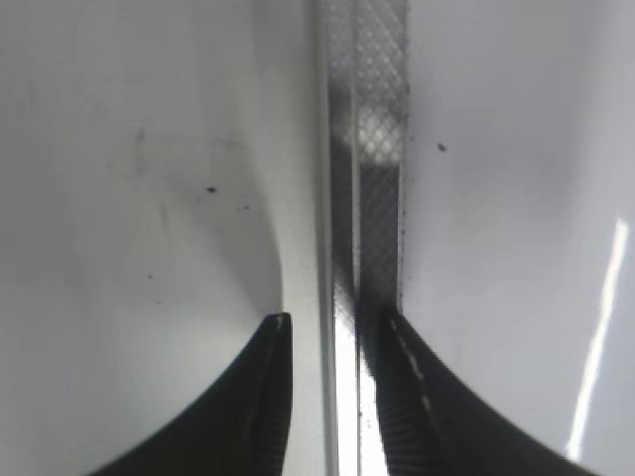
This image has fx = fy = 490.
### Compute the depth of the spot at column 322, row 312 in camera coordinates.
Close to 12.8 cm.

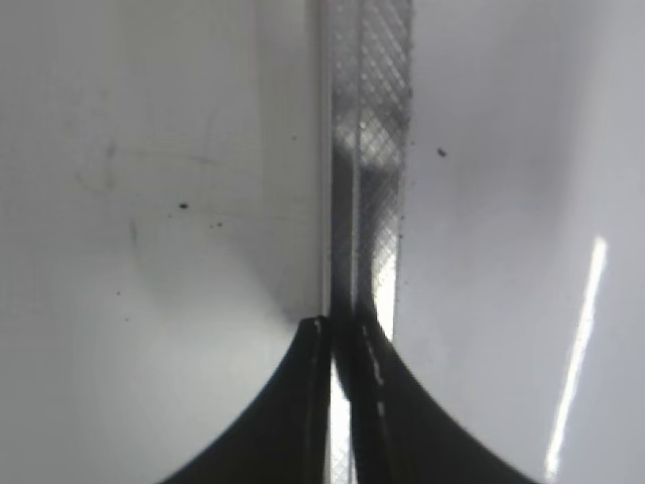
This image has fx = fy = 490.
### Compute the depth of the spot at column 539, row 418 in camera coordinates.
Close to 14.3 cm.

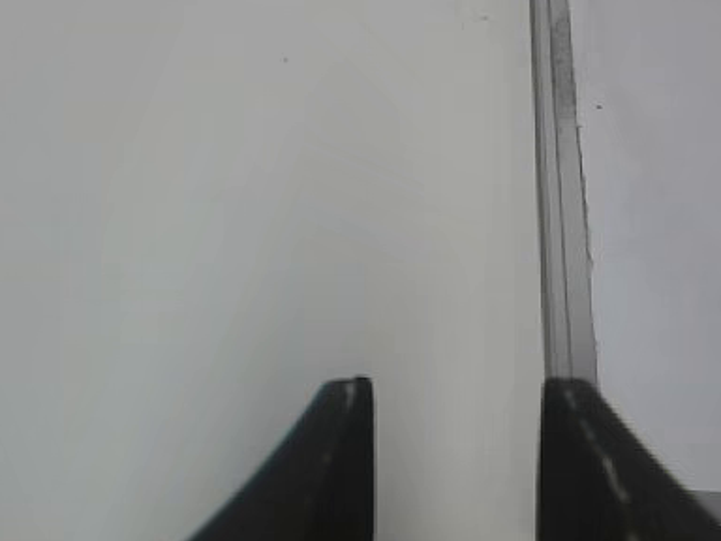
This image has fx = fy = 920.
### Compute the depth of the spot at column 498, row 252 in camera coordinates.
Close to 41.3 cm.

